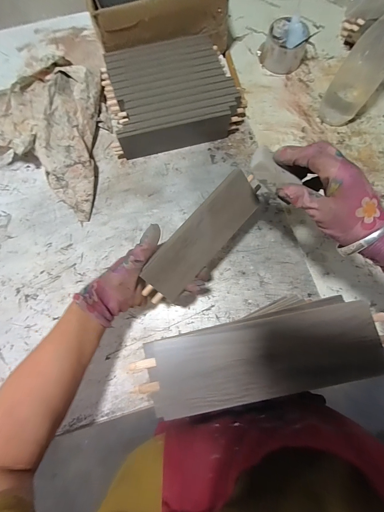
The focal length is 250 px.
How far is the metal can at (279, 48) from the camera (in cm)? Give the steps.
Edge pixels: (300, 19), (277, 74)
Physical span ~ 12.5 cm
Span in pixels = sqrt((300 - 277)**2 + (74 - 19)**2) = 60 px
Depth = focal length * physical span / span in pixels = 250 * 12.5 / 60 = 52.1 cm
